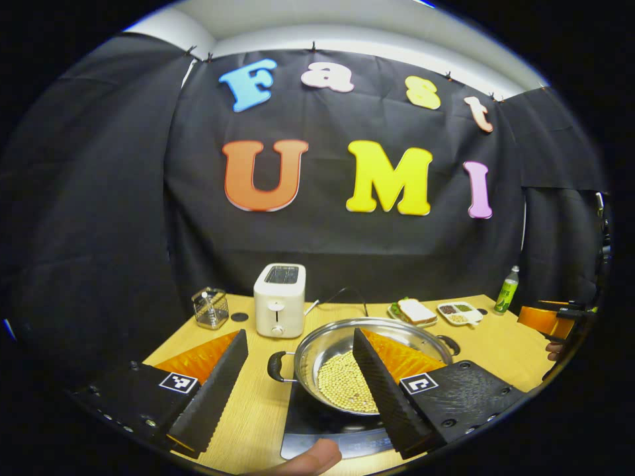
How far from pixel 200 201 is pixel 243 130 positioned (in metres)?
0.367

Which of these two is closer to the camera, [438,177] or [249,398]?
[249,398]

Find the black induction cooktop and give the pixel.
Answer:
(315, 430)

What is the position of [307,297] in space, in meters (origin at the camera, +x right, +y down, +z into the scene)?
(-0.039, 0.267, 0.809)

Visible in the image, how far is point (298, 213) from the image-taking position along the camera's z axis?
0.771 m

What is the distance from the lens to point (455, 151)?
2.548 feet

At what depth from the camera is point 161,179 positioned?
617 mm

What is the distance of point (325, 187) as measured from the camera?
768 millimetres

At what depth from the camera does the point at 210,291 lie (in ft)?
1.632

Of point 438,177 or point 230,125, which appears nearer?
point 230,125

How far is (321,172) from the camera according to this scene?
75.9cm

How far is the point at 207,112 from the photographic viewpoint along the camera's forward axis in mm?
658

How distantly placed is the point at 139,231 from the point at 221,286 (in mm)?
423

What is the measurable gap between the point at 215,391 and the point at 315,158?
0.804 metres

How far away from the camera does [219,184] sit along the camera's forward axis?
725 millimetres

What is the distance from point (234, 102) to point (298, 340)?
40.24 inches

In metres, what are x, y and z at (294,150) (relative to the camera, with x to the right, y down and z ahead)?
(-0.085, -0.379, 0.737)

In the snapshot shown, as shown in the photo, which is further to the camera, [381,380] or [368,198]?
[368,198]

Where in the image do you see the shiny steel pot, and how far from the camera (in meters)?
(337, 375), 0.292 meters
